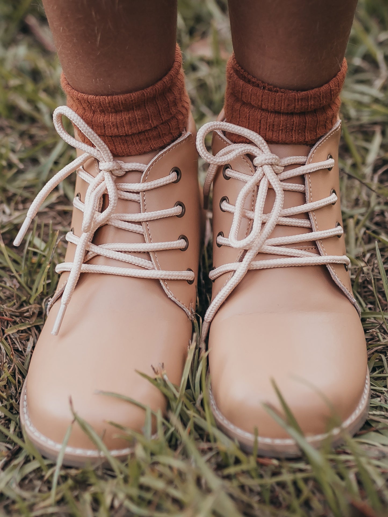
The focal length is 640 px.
[request] The pair of tan leather boot @ x=158, y=292 width?
(A) 8.6 cm (B) 4.4 cm (C) 16.7 cm
[reply] C
[request] So how far away from us is the pair of tan leather boot @ x=158, y=292 in this picture?
(A) 47.7 cm (B) 16.1 cm (C) 33.2 cm (D) 23.2 cm
[reply] C
[request] For a two-finger grasp, how wide is the boot toe cap @ x=294, y=368?
(A) 0.7 cm (B) 7.3 cm (C) 3.4 cm (D) 1.5 cm
[reply] B
[request] Give me the longest visible dimension of the tan leather boot @ x=116, y=292.
(A) 34.3 cm (B) 18.7 cm
[reply] B
